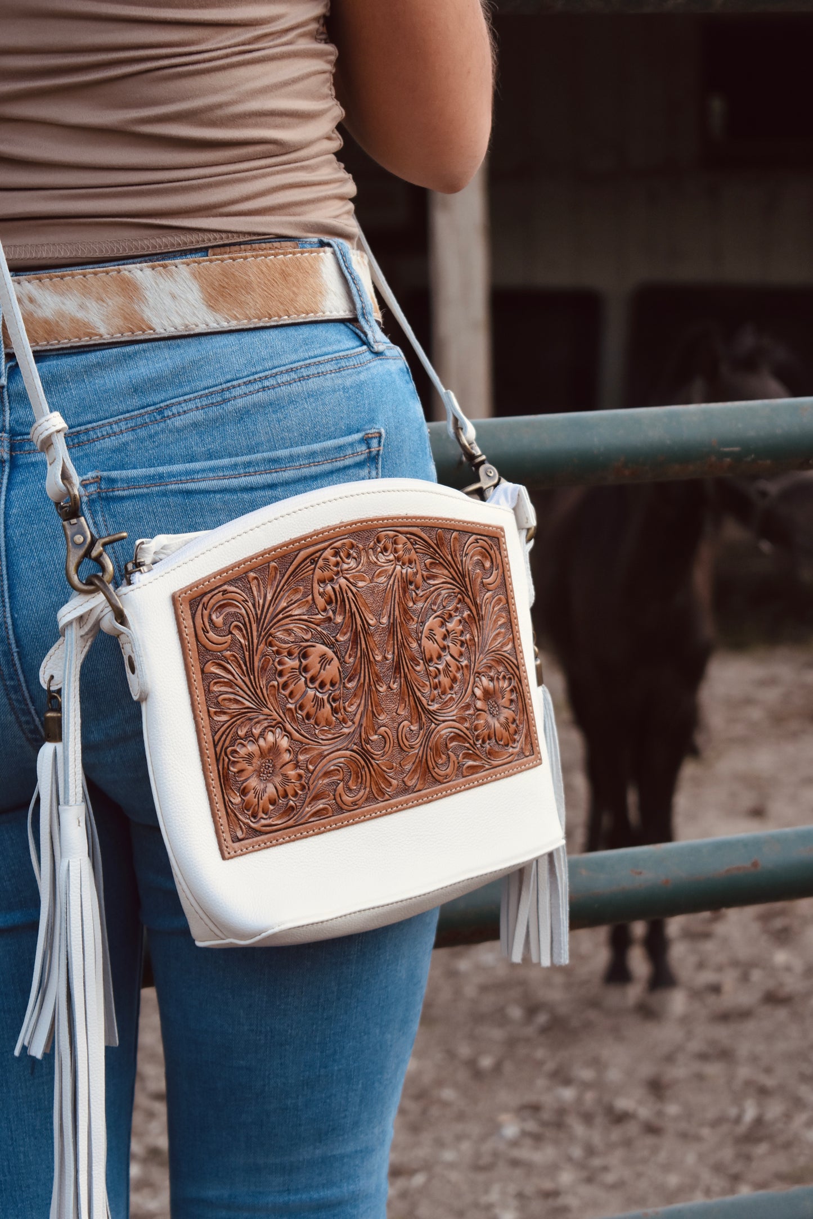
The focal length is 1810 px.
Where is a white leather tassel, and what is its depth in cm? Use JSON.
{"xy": [46, 903], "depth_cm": 99.7}
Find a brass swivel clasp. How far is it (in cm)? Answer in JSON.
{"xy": [88, 551], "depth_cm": 95.2}
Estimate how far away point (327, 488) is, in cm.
99.2
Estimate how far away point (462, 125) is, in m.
1.116
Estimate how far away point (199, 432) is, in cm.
98.6
